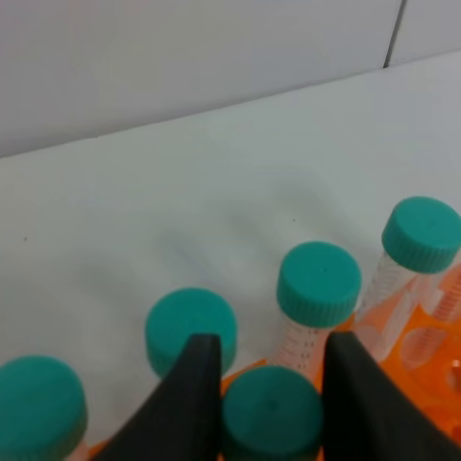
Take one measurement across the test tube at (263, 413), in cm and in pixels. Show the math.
Real size ≈ 1.9 cm
Opposite edges: (222, 413), (323, 413)
Size in the image = 323 - 222 = 101 px
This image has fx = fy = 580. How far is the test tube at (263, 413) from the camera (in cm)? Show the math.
Distance = focal length × real size / size in the image = 580 × 1.9 / 101 = 10.9 cm
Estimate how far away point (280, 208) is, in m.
0.335
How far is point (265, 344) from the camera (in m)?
0.267
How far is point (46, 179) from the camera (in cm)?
32.8
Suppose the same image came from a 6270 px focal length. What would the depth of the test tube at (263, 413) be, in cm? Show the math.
Distance = focal length × real size / size in the image = 6270 × 1.9 / 101 = 118.0 cm
